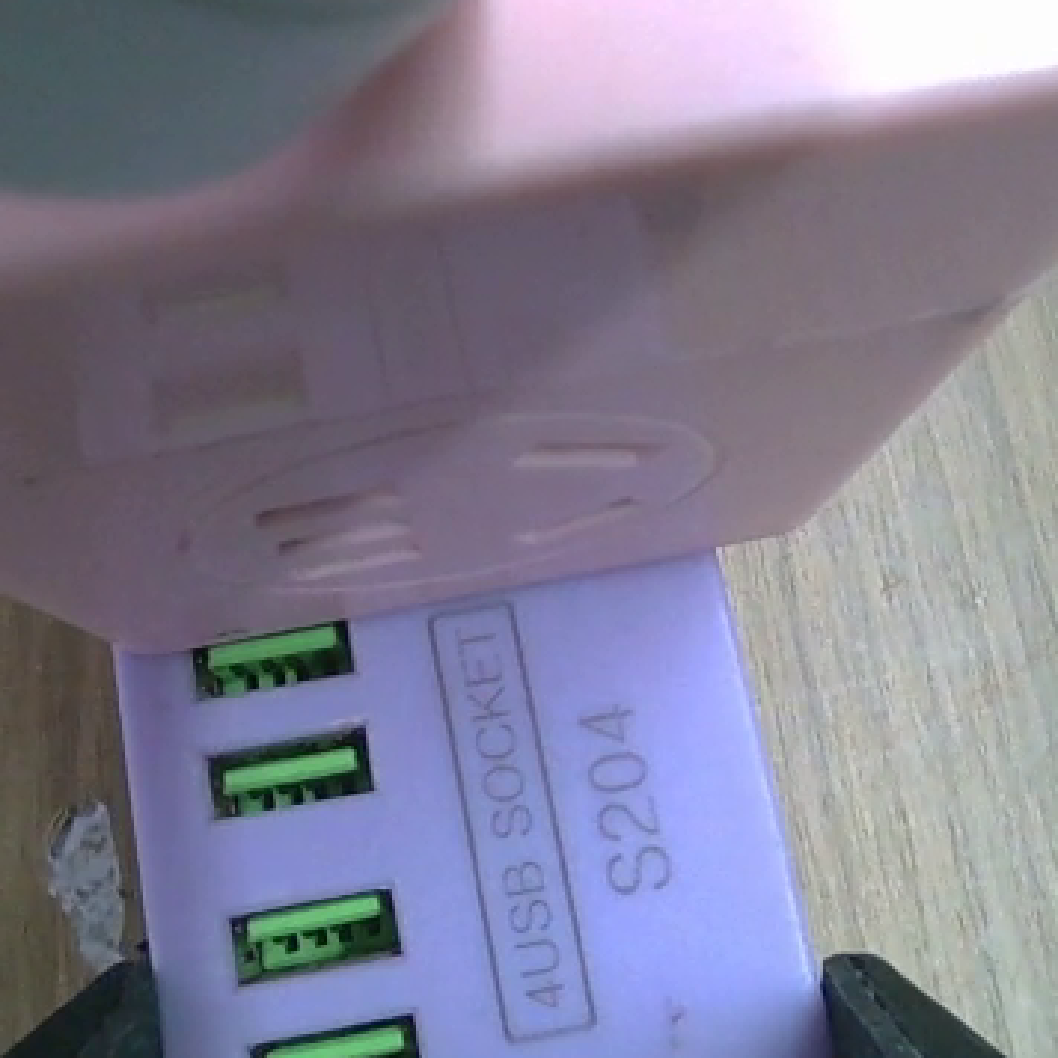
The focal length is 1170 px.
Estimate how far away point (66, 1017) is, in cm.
8.0
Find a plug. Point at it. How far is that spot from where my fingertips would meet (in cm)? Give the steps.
Where the fingertips would meet: at (503, 1033), depth ≈ 9.5 cm
Plug: at (488, 988), depth ≈ 8.3 cm
Forward = object depth − fingertip depth = 8.3 − 9.5 = -1.2 cm
Right of the fingertips ≈ -0.1 cm
Down from the fingertips ≈ -0.8 cm
Total distance = √(forward² + right² + down²) = √((-1.2)² + (-0.1)² + (-0.8)²) = 1.4 cm
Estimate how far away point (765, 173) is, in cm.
3.8
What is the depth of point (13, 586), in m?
0.065
